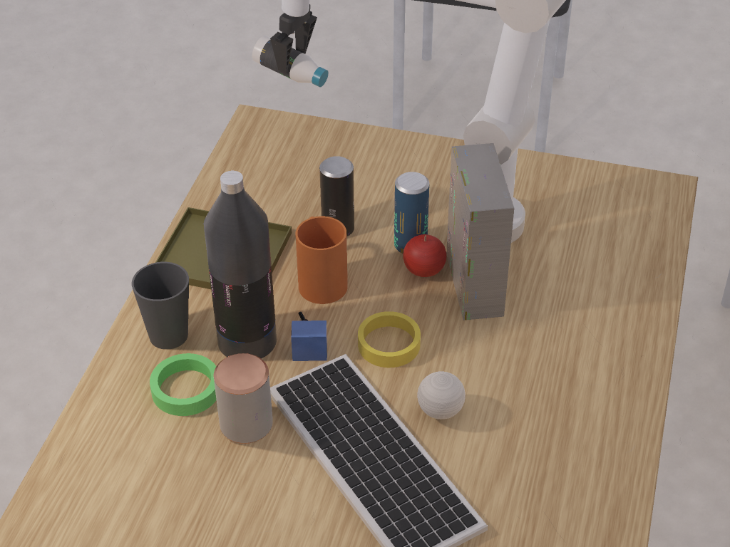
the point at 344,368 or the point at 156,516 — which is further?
the point at 344,368

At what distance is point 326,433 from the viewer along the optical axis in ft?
5.912

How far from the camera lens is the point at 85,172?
11.152 feet

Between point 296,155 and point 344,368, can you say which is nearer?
point 344,368

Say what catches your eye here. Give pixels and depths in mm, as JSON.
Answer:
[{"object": "can", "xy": [338, 191], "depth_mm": 2045}]

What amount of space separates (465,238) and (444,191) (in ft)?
1.071

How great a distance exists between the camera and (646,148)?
3461 millimetres

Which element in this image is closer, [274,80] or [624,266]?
[624,266]

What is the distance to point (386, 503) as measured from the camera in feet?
5.619

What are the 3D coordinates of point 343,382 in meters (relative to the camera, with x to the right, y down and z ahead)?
(-0.030, 0.155, 1.869)

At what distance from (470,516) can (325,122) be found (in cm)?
89.7

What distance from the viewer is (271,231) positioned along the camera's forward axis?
212.9 cm

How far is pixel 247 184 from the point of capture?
2221mm

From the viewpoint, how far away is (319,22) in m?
3.915

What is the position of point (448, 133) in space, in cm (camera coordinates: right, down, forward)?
(22.2, -37.5, 351.3)

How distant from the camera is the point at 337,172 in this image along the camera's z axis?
203.0 cm

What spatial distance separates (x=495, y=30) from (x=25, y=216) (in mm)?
1488

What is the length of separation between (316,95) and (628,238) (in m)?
1.687
